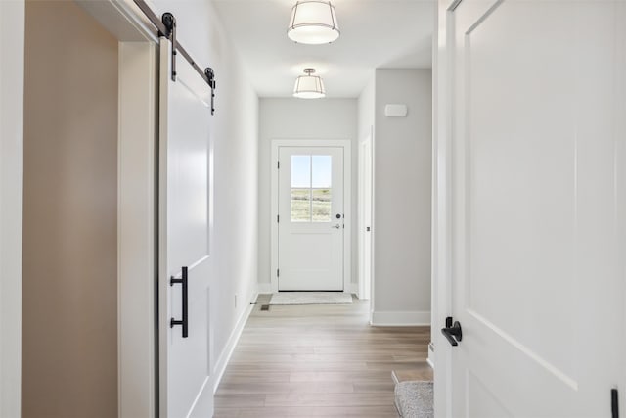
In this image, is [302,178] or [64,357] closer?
[64,357]

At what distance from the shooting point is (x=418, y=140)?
453cm

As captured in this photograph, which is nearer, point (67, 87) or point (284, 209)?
point (67, 87)

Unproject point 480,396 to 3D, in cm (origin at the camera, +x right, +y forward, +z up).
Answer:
(49, 127, -55)

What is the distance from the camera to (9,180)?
780 millimetres

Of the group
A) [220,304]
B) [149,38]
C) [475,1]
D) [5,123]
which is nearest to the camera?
[5,123]

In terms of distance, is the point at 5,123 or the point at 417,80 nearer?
the point at 5,123

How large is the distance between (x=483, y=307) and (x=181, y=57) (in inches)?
61.8

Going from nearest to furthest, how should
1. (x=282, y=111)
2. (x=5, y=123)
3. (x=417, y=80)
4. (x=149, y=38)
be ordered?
(x=5, y=123) < (x=149, y=38) < (x=417, y=80) < (x=282, y=111)

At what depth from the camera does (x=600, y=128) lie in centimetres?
78

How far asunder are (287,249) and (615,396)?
5392mm

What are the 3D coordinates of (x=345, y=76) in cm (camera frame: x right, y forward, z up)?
(37, 485, 148)

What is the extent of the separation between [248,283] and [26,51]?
12.0 feet

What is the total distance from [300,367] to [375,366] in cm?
58

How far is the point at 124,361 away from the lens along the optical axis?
5.41 ft

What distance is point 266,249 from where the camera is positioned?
6.05m

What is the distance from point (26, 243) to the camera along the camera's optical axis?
70.4 inches

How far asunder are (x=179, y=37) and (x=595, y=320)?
2.02 metres

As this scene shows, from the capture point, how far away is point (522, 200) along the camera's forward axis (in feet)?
3.46

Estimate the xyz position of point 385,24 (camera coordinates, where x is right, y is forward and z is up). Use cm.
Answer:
(57, 336, 143)

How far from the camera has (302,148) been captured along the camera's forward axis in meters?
6.00

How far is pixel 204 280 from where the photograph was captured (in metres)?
2.31

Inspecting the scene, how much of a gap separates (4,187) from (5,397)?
38cm
